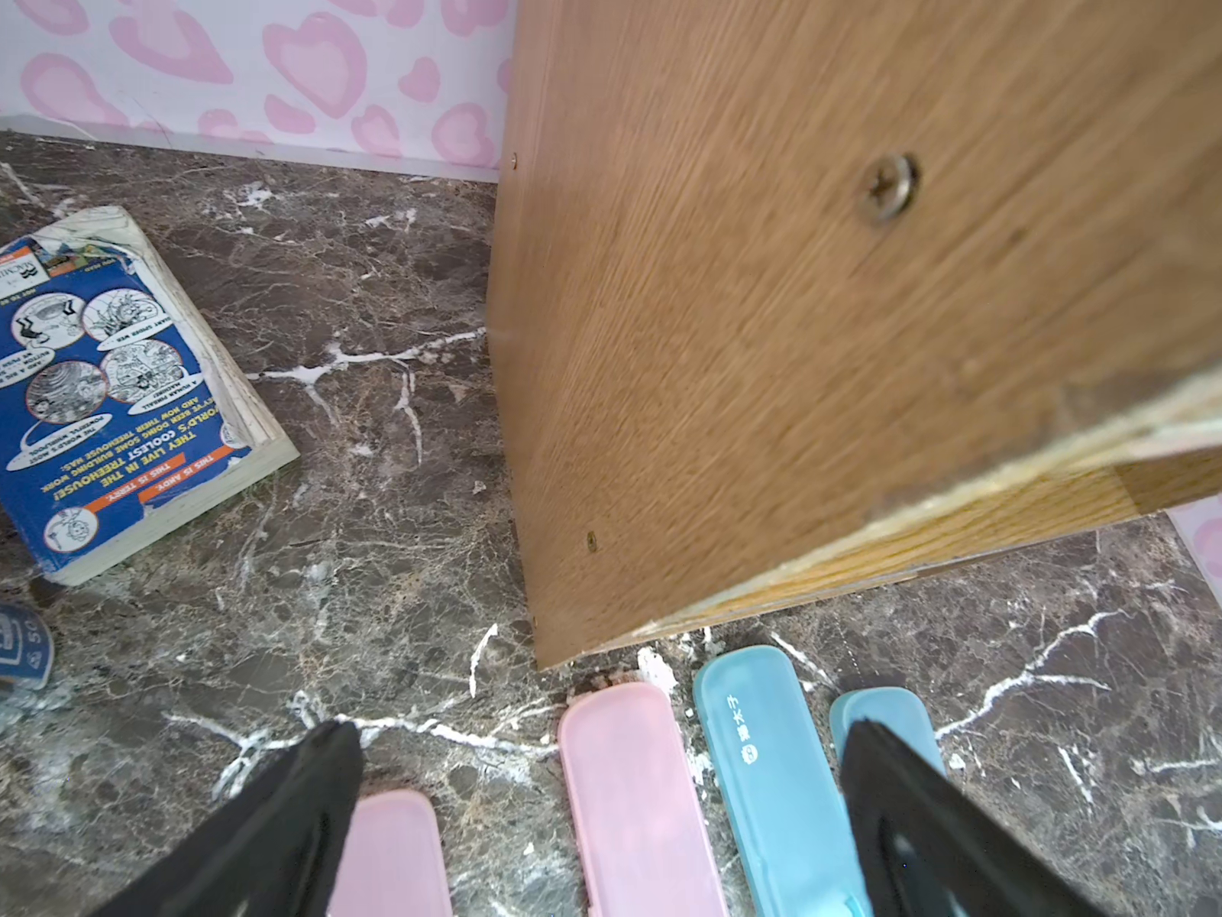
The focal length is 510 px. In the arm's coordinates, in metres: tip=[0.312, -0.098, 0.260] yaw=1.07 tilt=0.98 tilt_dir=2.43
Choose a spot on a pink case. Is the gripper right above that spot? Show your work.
Pink case: at (649, 867)
Spot straight below the gripper: (475, 742)
Error right in the picture ~ 0.103 m
Error up in the picture ~ -0.059 m
Picture right, in the arm's axes = (cos(yaw), sin(yaw)) = (cos(1.07), sin(1.07)) = (0.480, 0.877)
Picture up, in the arm's axes = (-sin(yaw), cos(yaw)) = (-0.877, 0.480)
Move = error right * picture right + error up * picture up = 0.103 * (0.480, 0.877) + (-0.059) * (-0.877, 0.480) = (0.101, 0.062) m
New position = tip + move = (0.312, -0.098) + (0.101, 0.062) = (0.413, -0.036) m
Distance to move = sqrt(0.101**2 + 0.062**2) = 0.119 m
Lined up (within 0.02 m)? 0.119 >= 0.02, so no
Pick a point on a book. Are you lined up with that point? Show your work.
Book: at (114, 422)
Spot straight below the gripper: (475, 742)
Error right in the picture ~ -0.224 m
Error up in the picture ~ 0.155 m
Picture right, in the arm's axes = (cos(yaw), sin(yaw)) = (cos(1.07), sin(1.07)) = (0.480, 0.877)
Picture up, in the arm's axes = (-sin(yaw), cos(yaw)) = (-0.877, 0.480)
Move = error right * picture right + error up * picture up = -0.224 * (0.480, 0.877) + 0.155 * (-0.877, 0.480) = (-0.243, -0.122) m
New position = tip + move = (0.312, -0.098) + (-0.243, -0.122) = (0.069, -0.220) m
Distance to move = sqrt((-0.243)**2 + (-0.122)**2) = 0.272 m
Lined up (within 0.02 m)? 0.272 >= 0.02, so no
